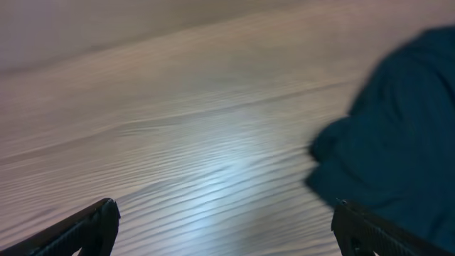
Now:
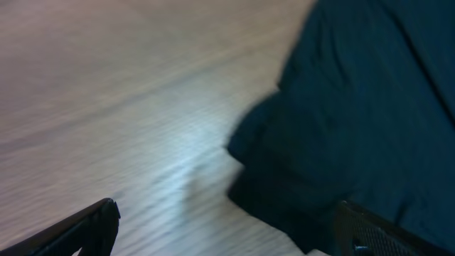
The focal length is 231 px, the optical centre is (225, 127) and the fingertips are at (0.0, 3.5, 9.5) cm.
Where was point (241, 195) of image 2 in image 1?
[316, 183]
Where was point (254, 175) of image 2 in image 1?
[326, 171]
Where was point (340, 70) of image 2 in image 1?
[396, 110]
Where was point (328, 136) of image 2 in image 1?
[383, 154]
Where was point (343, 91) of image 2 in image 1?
[397, 124]
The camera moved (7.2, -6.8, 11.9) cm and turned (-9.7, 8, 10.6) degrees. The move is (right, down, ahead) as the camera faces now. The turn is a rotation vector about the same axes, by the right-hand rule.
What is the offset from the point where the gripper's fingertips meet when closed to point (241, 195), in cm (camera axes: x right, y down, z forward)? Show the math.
Match in image 1: (316, 183)
Lens distortion: small
Corrected for the turn = (316, 183) rotated by (9.7, -8, -10.6) degrees = (284, 128)
Parallax in y = 128 - 195 = -67 px
Pixels from centre = 128 - 127 = 1 px
Depth = (focal length * move down - pixels from centre * move ahead) / parallax = (231 * (-6.8) - 1 * 11.9) / (-67) = (-1570.8 - 11.9) / (-67) = -1582.7 / (-67) = 23.6 cm
Right of the camera = (x - centre x) * depth / focal length = (241 - 225) * 23.6 / 231 = 1.6 cm
Down from the camera = (y - centre y) * depth / focal length = (195 - 127) * 23.6 / 231 = 6.9 cm
Offset = (right, down, depth) - fingertips = (1.6, 6.9, 23.6) - (0.0, 3.5, 9.5) = (1.6, 3.4, 14.1) cm
Would the fingertips close on that exact spot? no
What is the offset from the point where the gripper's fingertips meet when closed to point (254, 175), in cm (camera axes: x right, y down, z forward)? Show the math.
Match in image 1: (326, 171)
Lens distortion: small
Corrected for the turn = (326, 171) rotated by (9.7, -8, -10.6) degrees = (291, 115)
Parallax in y = 115 - 175 = -60 px
Pixels from centre = 115 - 127 = -12 px
Depth = (focal length * move down - pixels from centre * move ahead) / parallax = (231 * (-6.8) - (-12) * 11.9) / (-60) = (-1570.8 - (-142.8)) / (-60) = -1428 / (-60) = 23.8 cm
Right of the camera = (x - centre x) * depth / focal length = (254 - 225) * 23.8 / 231 = 3.0 cm
Down from the camera = (y - centre y) * depth / focal length = (175 - 127) * 23.8 / 231 = 4.9 cm
Offset = (right, down, depth) - fingertips = (3.0, 4.9, 23.8) - (0.0, 3.5, 9.5) = (3.0, 1.4, 14.3) cm
Would the fingertips close on that exact spot? no
